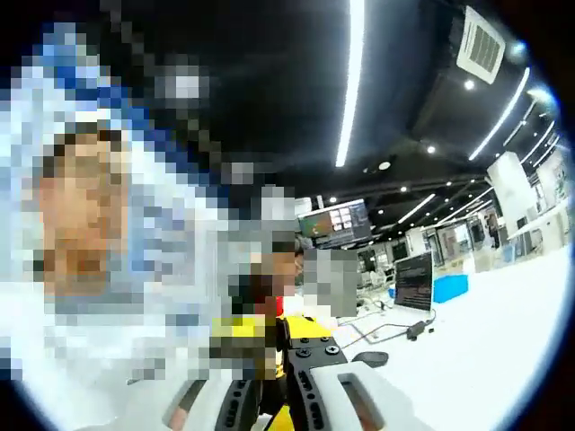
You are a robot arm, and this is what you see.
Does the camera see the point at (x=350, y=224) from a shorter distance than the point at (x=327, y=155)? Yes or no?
Yes.
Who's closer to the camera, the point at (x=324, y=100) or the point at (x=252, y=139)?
The point at (x=324, y=100).
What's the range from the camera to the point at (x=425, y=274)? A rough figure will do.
0.5 m.
